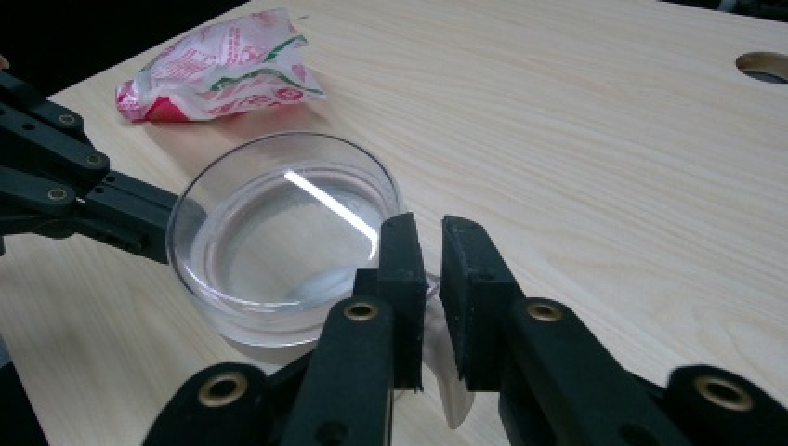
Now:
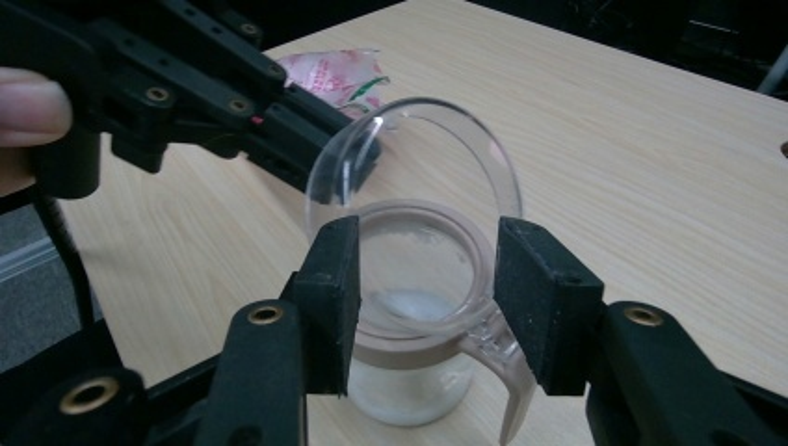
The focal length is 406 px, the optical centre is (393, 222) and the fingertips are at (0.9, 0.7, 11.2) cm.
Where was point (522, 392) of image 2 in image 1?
[450, 380]
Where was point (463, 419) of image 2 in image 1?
[416, 402]
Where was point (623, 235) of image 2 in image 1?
[578, 175]
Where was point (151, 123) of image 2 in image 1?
out of view
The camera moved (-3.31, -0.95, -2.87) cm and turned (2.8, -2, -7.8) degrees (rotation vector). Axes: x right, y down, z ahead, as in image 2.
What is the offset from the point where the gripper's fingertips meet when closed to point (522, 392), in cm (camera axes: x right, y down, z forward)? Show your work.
Same point in image 1: (450, 380)
Lens distortion: small
Without the rotation = (450, 380) rotated by (-2.8, 2, 7.8) degrees = (442, 412)
Parallax in x = 442 − 522 = -80 px
Pixels from centre = 442 − 393 = 49 px
Depth = (focal length × move right − pixels from centre × move ahead) / parallax = (406 × (-3.31) − 49 × (-2.87)) / (-80) = (-1343.86 − (-140.63)) / (-80) = -1203.23 / (-80) = 15.0 cm
Right of the camera = (x − centre x) × depth / focal length = (522 − 393) × 15.0 / 406 = 4.8 cm
Down from the camera = (y − centre y) × depth / focal length = (392 − 222) × 15.0 / 406 = 6.3 cm
From the fingertips = (right, down, depth) − fingertips = (4.8, 6.3, 15.0) − (0.9, 0.7, 11.2) = (3.9, 5.6, 3.8) cm
If I closed now, would that point be between the fingertips? no
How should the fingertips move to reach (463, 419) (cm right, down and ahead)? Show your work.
Same point in image 1: (416, 402)
Lens distortion: small
Without the rotation = (416, 402) rotated by (-2.8, 2, 7.8) degrees = (404, 429)
Parallax in x = 404 − 463 = -59 px
Pixels from centre = 404 − 393 = 11 px
Depth = (focal length × move right − pixels from centre × move ahead) / parallax = (406 × (-3.31) − 11 × (-2.87)) / (-59) = (-1343.86 − (-31.57)) / (-59) = -1312.29 / (-59) = 22.2 cm
Right of the camera = (x − centre x) × depth / focal length = (463 − 393) × 22.2 / 406 = 3.8 cm
Down from the camera = (y − centre y) × depth / focal length = (419 − 222) × 22.2 / 406 = 10.8 cm
From the fingertips = (right, down, depth) − fingertips = (3.8, 10.8, 22.2) − (0.9, 0.7, 11.2) = (2.9, 10.1, 11.0) cm
If I closed now, would that point be between the fingertips? no
